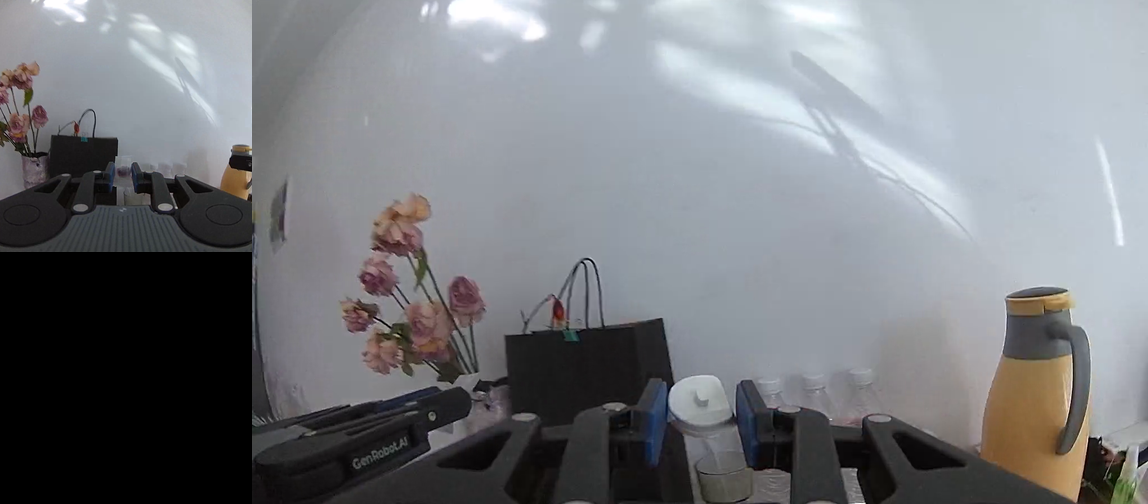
From where the picture was taken, the white wall near x=143, y=77 is about 0.583 meters away.
The distance between the camera and pixel x=202, y=49 comes out to 0.600 meters.
In this photo, of pixel x=44, y=199 and pixel x=164, y=172, the more distant one is pixel x=164, y=172.
